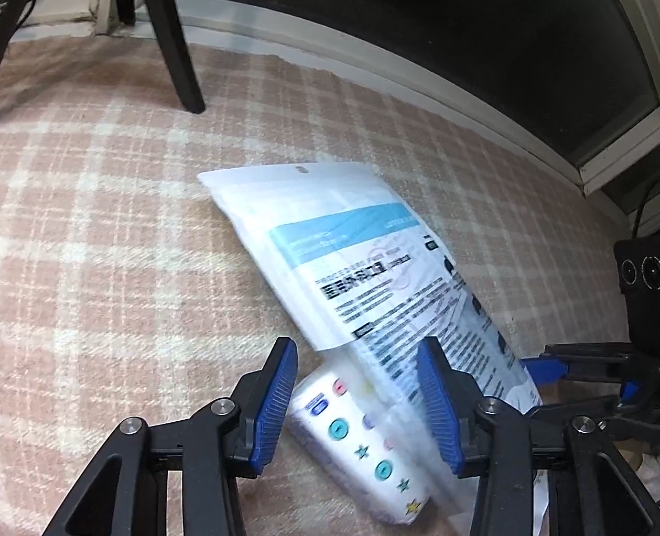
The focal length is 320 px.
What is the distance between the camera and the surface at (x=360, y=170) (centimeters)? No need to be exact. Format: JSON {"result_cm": 19}
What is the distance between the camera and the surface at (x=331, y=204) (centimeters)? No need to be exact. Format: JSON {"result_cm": 15}
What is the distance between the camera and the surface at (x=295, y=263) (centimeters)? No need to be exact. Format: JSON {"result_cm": 12}
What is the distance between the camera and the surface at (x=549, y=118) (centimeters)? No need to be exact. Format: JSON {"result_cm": 42}
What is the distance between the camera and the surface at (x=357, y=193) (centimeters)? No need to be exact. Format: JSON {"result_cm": 17}
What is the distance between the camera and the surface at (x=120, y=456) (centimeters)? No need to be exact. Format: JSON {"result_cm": 6}
